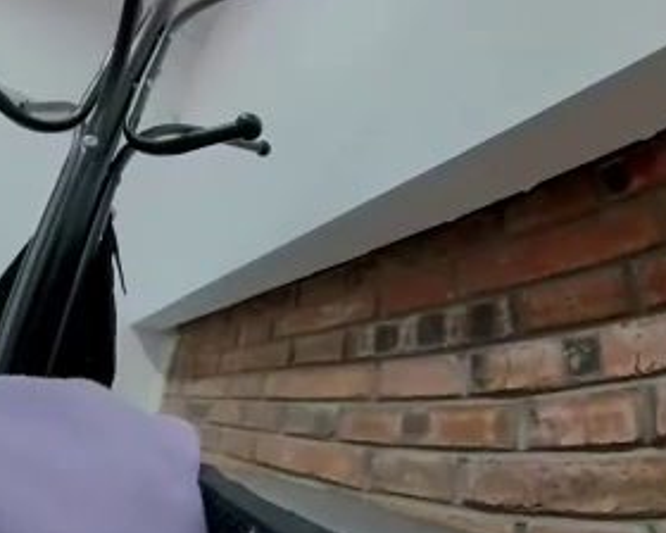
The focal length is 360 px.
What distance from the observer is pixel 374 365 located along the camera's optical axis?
0.511m

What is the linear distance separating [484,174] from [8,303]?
0.442 metres

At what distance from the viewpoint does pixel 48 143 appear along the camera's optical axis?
989 mm

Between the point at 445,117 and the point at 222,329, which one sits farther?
the point at 222,329

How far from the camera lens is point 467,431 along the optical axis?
39.3 centimetres

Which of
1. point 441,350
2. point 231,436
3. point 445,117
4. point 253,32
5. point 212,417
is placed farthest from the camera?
point 253,32

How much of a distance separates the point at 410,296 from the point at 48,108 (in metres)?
0.520

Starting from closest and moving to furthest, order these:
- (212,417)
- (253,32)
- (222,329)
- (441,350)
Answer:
(441,350) → (212,417) → (222,329) → (253,32)

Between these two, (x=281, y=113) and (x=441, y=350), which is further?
(x=281, y=113)

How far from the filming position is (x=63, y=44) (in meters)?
1.087

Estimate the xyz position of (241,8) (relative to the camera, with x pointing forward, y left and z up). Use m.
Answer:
(1.385, 0.302, 1.133)

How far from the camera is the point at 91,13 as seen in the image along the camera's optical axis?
1.249 m

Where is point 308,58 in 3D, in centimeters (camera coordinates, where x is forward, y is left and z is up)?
(69.8, 2.4, 41.6)

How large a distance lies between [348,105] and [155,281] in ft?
2.122

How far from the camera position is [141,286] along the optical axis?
935mm

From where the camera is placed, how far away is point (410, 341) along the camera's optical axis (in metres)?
0.490

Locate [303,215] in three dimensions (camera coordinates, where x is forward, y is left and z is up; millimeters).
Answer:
(510, 39, 71)

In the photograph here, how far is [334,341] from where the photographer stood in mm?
578

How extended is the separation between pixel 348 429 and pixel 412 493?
0.416ft

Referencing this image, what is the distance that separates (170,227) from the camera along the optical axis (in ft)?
3.073

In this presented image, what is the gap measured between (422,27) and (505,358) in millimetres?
417

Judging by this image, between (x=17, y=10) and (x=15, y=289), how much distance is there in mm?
1754
